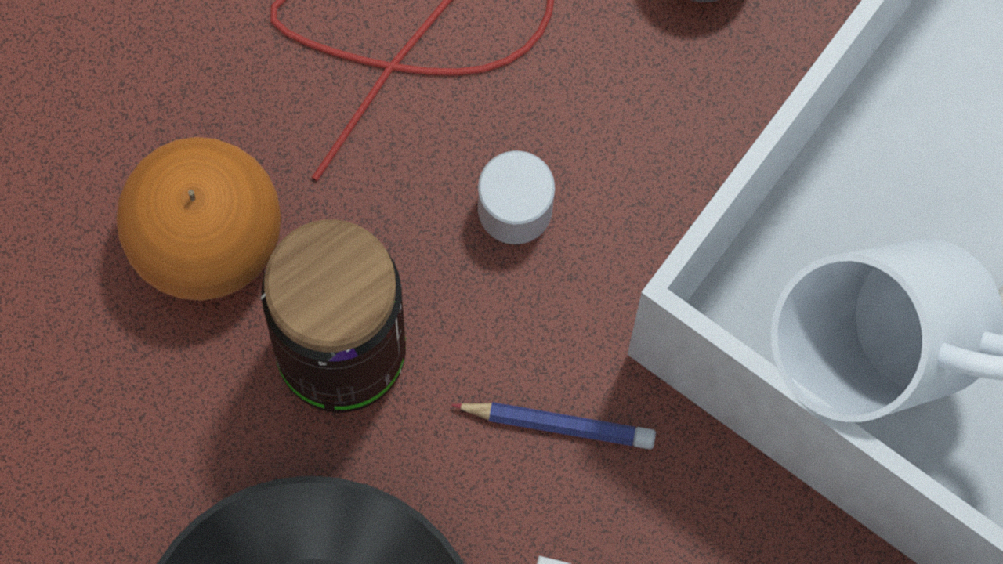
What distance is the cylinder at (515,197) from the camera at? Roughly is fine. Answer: approx. 145 cm
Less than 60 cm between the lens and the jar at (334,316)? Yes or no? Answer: no
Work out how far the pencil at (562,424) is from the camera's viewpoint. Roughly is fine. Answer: approx. 146 cm
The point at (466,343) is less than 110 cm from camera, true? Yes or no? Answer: no
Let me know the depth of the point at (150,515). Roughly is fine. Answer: approx. 145 cm
